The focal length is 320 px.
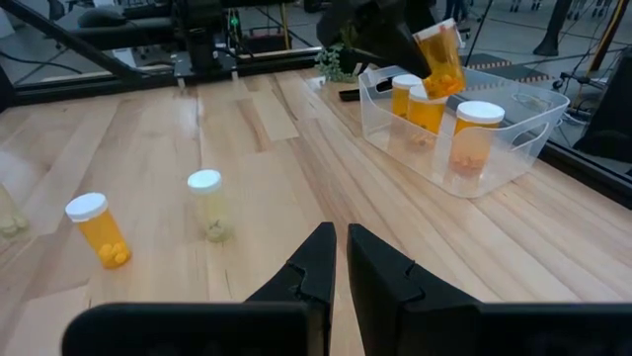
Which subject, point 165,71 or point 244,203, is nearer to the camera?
point 244,203

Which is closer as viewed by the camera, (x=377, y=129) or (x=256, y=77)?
(x=377, y=129)

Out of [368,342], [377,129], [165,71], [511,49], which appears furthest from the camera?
[511,49]

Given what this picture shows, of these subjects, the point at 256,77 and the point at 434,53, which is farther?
the point at 256,77

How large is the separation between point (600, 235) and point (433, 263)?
0.528 feet

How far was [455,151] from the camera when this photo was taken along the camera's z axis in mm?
319

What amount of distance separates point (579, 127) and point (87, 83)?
9.848 ft

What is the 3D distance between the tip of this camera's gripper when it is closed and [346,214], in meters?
0.212

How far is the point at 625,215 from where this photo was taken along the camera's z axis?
0.304 metres

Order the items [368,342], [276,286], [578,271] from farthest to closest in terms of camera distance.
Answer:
[578,271] > [368,342] > [276,286]

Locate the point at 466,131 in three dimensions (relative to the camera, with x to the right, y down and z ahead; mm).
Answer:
(145, -46, 302)

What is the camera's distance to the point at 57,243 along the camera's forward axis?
295 mm

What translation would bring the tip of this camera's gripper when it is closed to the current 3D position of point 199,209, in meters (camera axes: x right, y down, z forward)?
(-0.108, 0.007, 0.165)

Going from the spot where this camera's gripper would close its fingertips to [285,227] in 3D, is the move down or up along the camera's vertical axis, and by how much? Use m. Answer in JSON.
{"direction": "down", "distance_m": 0.028}

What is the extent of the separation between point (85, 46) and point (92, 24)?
1.350ft

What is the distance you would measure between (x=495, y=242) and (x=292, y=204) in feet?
0.635

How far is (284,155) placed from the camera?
415 mm

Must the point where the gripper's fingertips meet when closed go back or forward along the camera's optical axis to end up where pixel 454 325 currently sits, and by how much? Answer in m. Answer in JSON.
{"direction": "back", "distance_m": 0.066}

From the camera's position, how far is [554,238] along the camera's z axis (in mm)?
282

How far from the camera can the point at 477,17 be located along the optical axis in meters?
4.707

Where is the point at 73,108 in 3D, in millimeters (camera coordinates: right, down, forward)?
(-443, -131, 582)

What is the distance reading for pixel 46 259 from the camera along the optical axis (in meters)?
0.280

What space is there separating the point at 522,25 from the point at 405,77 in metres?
5.389

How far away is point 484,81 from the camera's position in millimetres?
414

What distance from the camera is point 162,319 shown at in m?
0.034

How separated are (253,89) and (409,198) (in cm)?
42.0

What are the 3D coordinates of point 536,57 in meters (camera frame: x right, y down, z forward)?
(2.517, -1.372, 3.559)
